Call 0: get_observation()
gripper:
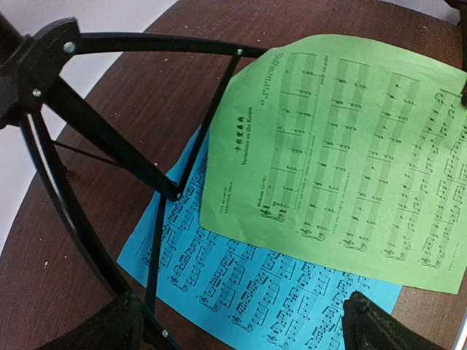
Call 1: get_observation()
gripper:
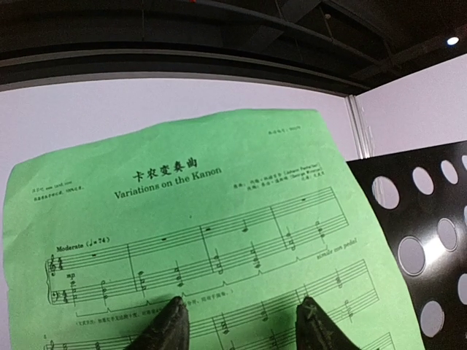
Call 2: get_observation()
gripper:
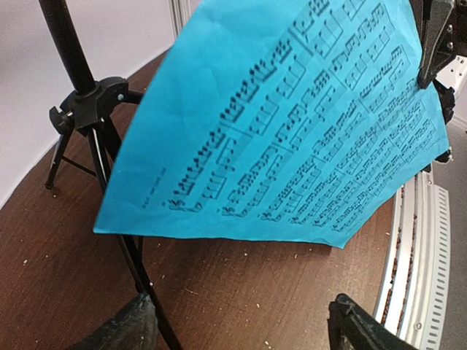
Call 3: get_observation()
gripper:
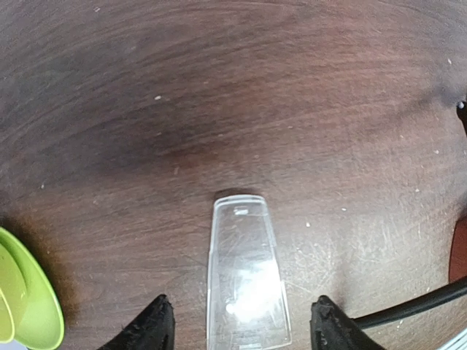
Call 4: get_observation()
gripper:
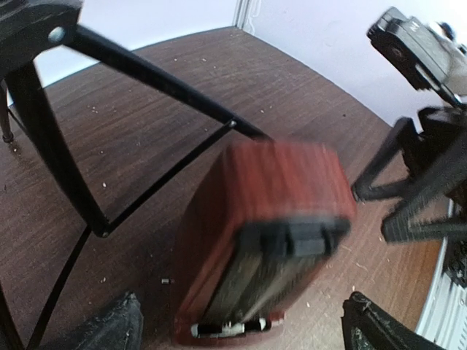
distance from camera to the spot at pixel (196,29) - 55.5 cm
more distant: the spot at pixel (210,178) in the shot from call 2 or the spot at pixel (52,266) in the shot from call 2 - The spot at pixel (52,266) in the shot from call 2
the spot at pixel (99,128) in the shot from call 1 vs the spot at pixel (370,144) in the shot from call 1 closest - The spot at pixel (99,128) in the shot from call 1
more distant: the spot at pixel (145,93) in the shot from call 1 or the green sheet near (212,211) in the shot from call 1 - The spot at pixel (145,93) in the shot from call 1
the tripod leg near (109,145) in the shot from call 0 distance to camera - 15.9 cm
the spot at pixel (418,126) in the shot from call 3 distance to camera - 18.9 cm
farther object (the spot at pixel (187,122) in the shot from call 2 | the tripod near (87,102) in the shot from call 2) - The tripod near (87,102) in the shot from call 2
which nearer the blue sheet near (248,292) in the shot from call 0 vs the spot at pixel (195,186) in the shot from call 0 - The blue sheet near (248,292) in the shot from call 0
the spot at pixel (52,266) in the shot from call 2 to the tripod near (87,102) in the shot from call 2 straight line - 30.3 cm
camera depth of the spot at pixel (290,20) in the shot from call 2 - 9.0 cm
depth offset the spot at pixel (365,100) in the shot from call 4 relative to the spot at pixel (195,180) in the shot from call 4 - 24.6 cm
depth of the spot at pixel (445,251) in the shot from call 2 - 30.6 cm
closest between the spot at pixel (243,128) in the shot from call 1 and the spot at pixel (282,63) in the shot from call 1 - The spot at pixel (243,128) in the shot from call 1
